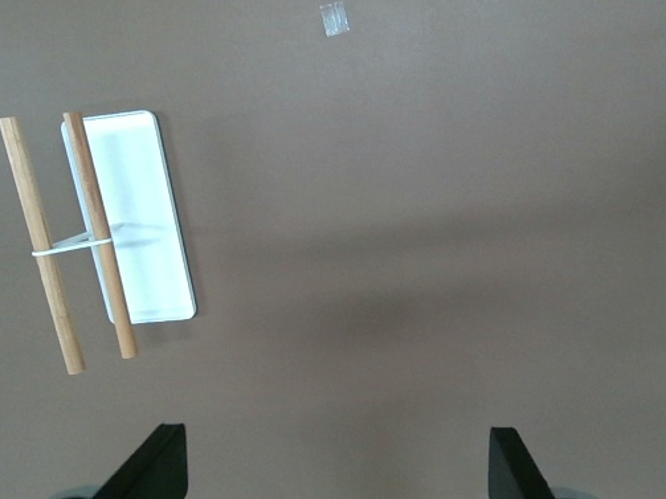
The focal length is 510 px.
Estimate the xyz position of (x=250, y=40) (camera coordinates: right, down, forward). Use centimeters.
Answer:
(-8.4, -21.6, 53.3)

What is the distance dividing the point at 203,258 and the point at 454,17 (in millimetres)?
377

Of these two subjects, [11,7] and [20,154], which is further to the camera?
[11,7]

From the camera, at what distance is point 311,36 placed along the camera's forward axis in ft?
1.717

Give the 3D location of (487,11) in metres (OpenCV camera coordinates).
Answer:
(0.154, -0.237, 0.493)

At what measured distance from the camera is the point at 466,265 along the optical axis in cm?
56.3

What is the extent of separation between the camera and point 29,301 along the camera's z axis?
0.648m

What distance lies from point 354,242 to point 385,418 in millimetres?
225

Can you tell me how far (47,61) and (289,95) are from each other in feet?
0.870

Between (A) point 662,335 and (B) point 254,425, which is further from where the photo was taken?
(B) point 254,425

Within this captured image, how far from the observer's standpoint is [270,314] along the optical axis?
2.002ft

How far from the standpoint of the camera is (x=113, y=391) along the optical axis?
0.667m

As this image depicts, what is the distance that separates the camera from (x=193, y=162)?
1.886ft

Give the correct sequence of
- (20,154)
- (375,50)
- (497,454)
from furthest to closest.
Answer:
(375,50) → (20,154) → (497,454)

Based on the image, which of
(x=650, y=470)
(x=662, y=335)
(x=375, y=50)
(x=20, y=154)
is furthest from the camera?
(x=650, y=470)

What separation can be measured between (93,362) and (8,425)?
0.160 m

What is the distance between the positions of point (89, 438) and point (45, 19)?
0.507m

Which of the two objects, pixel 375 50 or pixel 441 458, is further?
pixel 441 458

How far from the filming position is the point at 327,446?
648mm

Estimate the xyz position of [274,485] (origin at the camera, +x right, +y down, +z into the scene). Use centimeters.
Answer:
(-7.4, 30.5, 67.4)

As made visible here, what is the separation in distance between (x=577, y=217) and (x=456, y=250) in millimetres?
135

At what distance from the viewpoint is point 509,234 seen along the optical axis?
0.548 metres

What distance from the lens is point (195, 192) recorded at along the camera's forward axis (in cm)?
58.4
